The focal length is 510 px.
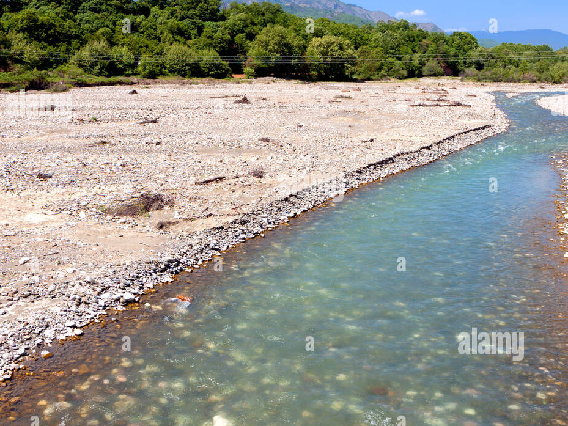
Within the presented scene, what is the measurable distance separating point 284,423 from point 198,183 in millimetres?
15195

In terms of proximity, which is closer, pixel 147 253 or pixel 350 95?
pixel 147 253

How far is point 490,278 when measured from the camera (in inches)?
609

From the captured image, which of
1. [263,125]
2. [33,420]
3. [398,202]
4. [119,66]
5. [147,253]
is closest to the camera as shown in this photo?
[33,420]

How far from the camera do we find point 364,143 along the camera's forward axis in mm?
33433

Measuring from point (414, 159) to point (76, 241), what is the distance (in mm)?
21019

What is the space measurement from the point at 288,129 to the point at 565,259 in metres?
23.9

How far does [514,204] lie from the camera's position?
75.3 feet

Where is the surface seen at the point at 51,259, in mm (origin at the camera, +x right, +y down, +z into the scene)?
(-6725, 1345, 15245)

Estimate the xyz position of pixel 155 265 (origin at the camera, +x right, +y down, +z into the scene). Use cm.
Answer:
(-379, 156, 1546)

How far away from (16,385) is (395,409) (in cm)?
751

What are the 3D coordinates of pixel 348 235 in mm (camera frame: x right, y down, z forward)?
(2429, 844, 19085)

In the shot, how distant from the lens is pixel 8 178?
74.7 feet

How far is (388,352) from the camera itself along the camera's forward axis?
11.8 metres

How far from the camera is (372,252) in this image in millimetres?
17534

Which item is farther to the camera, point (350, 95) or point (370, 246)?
point (350, 95)

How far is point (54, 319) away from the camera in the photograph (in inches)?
491

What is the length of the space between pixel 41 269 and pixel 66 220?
3.96 meters

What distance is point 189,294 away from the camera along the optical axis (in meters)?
14.5

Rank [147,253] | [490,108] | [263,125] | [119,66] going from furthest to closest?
[119,66]
[490,108]
[263,125]
[147,253]

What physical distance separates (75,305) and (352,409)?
24.4 ft

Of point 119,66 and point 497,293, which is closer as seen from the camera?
point 497,293

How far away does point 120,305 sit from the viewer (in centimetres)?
1360
